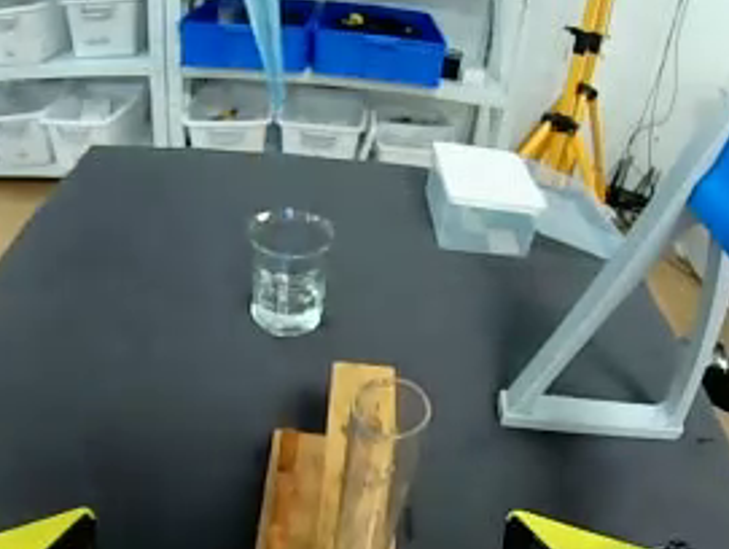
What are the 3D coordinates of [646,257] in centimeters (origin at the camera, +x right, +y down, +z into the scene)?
(17.0, -1.3, 31.1)

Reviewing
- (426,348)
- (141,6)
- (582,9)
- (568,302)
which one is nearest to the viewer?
(426,348)

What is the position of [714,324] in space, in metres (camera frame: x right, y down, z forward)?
(0.246, 0.029, 0.342)

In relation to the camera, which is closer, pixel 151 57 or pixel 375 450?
pixel 375 450

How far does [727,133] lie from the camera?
10.14 inches

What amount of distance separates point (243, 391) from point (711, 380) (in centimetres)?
174.6

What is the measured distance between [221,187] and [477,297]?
0.32m

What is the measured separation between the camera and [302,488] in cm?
32.1

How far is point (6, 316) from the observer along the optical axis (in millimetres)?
424

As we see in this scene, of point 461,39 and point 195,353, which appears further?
point 461,39

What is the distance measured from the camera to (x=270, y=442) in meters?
0.37

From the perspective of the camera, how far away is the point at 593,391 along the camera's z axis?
445 millimetres

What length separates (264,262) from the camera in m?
0.41

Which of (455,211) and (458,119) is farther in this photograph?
(458,119)

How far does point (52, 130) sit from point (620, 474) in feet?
6.75

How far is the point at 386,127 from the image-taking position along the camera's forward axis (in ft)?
6.79

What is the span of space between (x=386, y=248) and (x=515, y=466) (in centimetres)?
26.9

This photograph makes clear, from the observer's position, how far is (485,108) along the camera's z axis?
2.21 m

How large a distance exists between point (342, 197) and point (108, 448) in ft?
1.29

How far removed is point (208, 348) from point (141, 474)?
4.94 inches

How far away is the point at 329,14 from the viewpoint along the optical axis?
6.555ft

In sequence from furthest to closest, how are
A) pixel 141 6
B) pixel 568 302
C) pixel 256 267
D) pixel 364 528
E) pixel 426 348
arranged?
pixel 141 6, pixel 568 302, pixel 426 348, pixel 256 267, pixel 364 528

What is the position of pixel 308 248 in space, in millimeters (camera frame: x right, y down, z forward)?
(-43, -20, 430)
